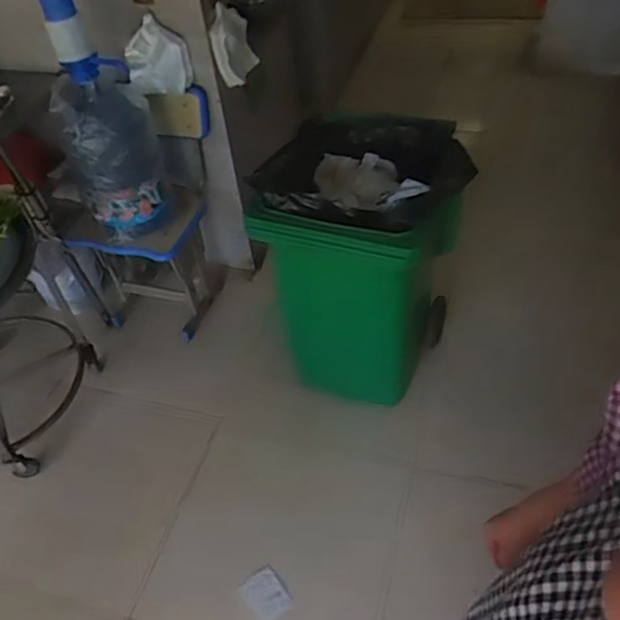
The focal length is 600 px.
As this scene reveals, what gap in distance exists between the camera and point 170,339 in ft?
6.927

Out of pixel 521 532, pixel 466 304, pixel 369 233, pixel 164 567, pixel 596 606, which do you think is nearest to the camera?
pixel 596 606

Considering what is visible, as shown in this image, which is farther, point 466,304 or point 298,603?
point 466,304

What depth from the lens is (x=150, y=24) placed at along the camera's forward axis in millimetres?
1765

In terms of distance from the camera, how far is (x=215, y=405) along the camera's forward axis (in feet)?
6.297

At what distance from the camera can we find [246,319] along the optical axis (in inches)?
86.75

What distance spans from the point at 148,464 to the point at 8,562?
41.7 cm

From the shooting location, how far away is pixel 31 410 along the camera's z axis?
201.4 cm

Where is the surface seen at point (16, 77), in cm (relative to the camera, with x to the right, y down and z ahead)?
(-91.4, -72.4, 187.3)

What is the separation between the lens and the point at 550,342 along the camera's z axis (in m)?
2.182

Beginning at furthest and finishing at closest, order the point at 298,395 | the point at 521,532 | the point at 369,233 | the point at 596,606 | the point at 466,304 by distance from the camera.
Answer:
the point at 466,304
the point at 298,395
the point at 369,233
the point at 521,532
the point at 596,606

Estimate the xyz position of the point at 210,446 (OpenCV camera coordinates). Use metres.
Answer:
(-0.298, 0.407, 1.799)

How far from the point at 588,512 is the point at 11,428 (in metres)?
2.031

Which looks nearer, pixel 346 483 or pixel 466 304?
pixel 346 483

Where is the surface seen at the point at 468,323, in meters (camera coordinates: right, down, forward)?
(0.559, 0.048, 2.120)

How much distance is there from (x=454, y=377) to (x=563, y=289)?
67.5 centimetres

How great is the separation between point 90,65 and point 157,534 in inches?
49.27

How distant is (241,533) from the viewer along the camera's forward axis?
1.584 meters

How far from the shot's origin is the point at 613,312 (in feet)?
7.451

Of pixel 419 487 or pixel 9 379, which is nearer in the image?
pixel 419 487

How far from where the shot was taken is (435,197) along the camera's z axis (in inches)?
58.47

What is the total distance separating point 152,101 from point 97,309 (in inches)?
31.12

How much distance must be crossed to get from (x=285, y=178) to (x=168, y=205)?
422 mm
